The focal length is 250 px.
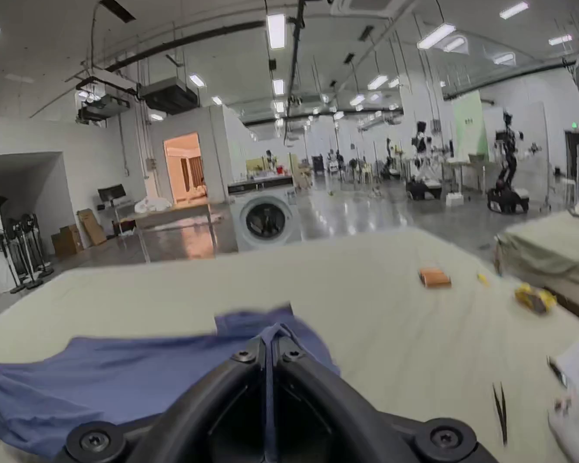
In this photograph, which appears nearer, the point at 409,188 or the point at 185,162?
the point at 409,188

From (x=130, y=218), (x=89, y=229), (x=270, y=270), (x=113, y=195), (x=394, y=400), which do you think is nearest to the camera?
(x=394, y=400)

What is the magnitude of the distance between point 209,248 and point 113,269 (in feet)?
7.269

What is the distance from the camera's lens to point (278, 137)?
817.0 cm

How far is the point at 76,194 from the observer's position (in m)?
4.225

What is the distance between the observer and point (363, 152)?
8.131m

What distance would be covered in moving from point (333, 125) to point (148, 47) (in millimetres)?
6438

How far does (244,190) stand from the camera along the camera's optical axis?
83.08 inches

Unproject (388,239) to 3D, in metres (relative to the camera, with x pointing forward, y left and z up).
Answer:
(1.010, -0.424, -0.034)

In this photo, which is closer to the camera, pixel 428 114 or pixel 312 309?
pixel 312 309

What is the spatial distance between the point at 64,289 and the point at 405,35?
8.788m

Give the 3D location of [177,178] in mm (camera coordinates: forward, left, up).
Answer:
(7156, 3538, 1681)

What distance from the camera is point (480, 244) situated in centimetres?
207.7

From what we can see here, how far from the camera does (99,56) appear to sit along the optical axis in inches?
169.95

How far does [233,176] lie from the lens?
6886 millimetres

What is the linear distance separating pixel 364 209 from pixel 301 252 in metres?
3.636

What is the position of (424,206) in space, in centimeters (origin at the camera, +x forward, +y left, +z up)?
(399.3, -240.3, 44.2)

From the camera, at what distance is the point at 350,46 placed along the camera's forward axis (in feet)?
23.606

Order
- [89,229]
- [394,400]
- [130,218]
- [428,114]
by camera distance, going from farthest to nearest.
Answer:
1. [428,114]
2. [89,229]
3. [130,218]
4. [394,400]

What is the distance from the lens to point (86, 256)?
376.9 centimetres

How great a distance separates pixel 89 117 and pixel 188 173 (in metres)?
3.528

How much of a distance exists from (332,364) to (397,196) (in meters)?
5.453

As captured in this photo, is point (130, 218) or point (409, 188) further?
point (409, 188)
